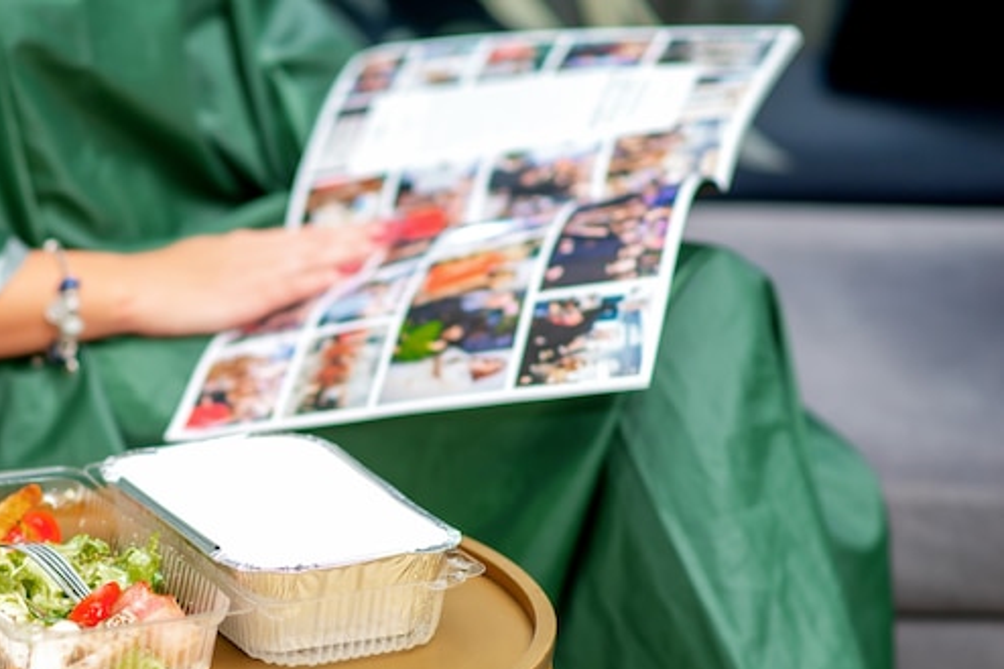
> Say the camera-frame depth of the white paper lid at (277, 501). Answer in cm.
I'd estimate 116.9 cm.
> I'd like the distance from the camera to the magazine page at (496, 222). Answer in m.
1.462 m.
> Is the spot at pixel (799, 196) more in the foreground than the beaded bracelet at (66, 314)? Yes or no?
No.
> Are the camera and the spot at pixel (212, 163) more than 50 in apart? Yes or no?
Yes.
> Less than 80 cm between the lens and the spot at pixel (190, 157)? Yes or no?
No.
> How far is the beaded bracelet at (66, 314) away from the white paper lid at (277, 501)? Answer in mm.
~268 mm
